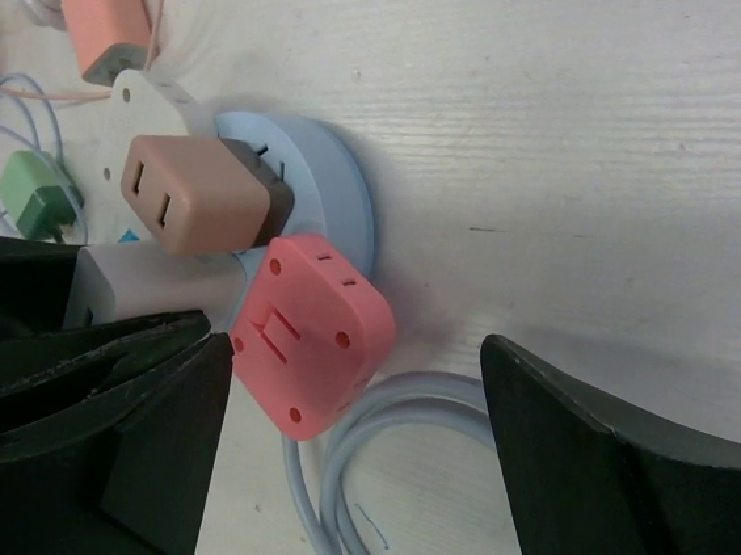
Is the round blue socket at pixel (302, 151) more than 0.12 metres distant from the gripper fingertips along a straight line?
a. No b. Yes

a.

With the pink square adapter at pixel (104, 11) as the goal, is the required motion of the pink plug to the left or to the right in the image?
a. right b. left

b.

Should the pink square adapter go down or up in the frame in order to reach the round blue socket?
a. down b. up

a.

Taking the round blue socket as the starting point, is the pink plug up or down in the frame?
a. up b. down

b.

